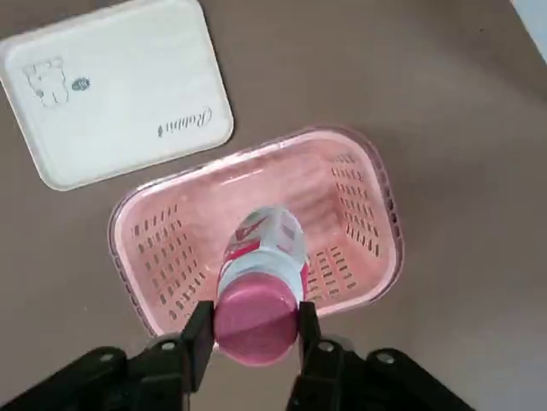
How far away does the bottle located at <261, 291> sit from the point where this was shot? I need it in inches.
About 5.6 in.
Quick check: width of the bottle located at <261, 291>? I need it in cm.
About 4.2 cm.
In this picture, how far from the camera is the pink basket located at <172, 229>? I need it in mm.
About 471 mm.
